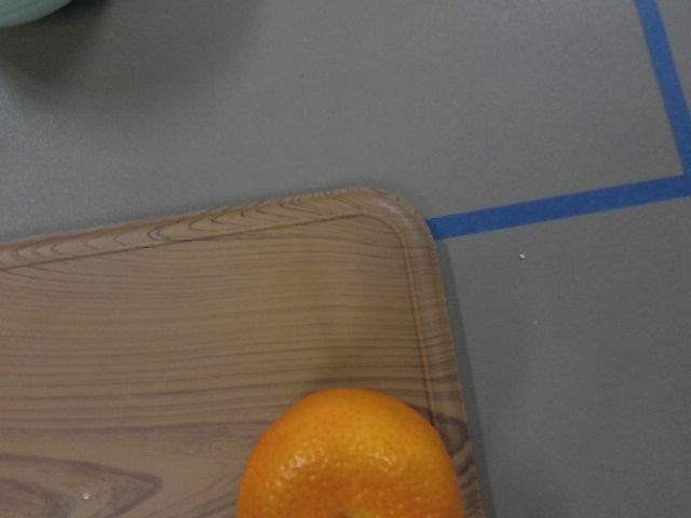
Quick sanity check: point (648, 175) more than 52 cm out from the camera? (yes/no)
No
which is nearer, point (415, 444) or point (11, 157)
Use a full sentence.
Comparing point (415, 444) with point (11, 157), the nearer to the camera is point (415, 444).
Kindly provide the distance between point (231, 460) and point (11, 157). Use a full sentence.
The estimated distance from point (11, 157) to point (231, 460) is 17.3 cm.
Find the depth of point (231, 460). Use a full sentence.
The camera sees point (231, 460) at a depth of 19.7 cm.
